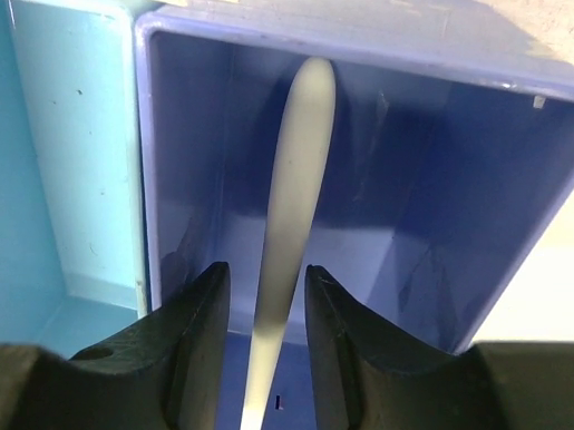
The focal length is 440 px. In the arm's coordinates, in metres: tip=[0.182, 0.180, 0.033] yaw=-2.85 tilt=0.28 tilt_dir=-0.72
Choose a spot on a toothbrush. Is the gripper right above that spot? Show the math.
Toothbrush: at (307, 120)
Going straight down, the gripper lands at: (265, 274)
Error right in the picture ≈ 0.011 m
Error up in the picture ≈ 0.052 m
Picture right, in the arm's axes = (cos(yaw), sin(yaw)) = (cos(-2.85), sin(-2.85)) = (-0.958, -0.287)
Picture up, in the arm's axes = (-sin(yaw), cos(yaw)) = (0.287, -0.958)
Move = error right × picture right + error up × picture up = 0.011 × (-0.958, -0.287) + 0.052 × (0.287, -0.958) = (0.004, -0.053) m
Target = tip + move = (0.182, 0.180) + (0.004, -0.053) = (0.186, 0.127) m
Length of the move = √(0.004² + (-0.053)²) = 0.053 m
Lined up (within 0.02 m)? 0.053 ≥ 0.02, so no
